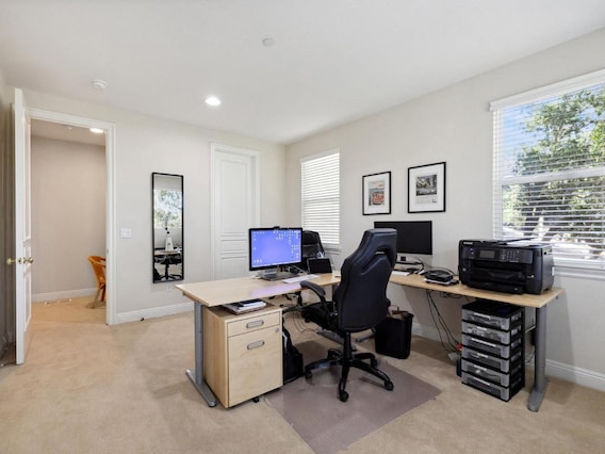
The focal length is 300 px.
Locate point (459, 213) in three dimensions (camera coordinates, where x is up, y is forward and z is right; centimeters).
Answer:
(13, 301, 156)

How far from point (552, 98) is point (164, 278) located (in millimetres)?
4548

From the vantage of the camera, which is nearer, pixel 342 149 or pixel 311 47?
pixel 311 47

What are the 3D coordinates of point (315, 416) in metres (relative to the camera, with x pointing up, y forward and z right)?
(-1.22, 1.94, 0.09)

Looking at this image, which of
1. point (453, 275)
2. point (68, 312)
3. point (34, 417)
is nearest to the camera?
point (34, 417)

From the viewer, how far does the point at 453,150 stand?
305cm

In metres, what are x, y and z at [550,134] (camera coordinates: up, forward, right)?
(0.75, 2.47, 2.02)

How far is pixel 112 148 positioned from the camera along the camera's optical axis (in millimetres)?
3677

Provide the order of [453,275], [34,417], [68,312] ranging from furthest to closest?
[68,312]
[453,275]
[34,417]

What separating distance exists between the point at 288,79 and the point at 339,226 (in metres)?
2.12

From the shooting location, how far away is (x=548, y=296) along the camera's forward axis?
2.09m

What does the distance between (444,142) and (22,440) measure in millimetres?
3963

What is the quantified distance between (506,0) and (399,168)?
1.80 metres

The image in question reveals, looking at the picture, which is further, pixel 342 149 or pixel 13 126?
pixel 342 149

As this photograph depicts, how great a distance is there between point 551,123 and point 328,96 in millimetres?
2026

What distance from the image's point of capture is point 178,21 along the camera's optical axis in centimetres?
210

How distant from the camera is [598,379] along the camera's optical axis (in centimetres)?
224

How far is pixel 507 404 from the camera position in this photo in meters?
2.06

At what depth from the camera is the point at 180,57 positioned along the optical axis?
253 centimetres

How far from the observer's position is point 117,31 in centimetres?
220

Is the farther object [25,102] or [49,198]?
[49,198]

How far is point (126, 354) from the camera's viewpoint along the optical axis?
2873mm

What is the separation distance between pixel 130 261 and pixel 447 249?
3740mm
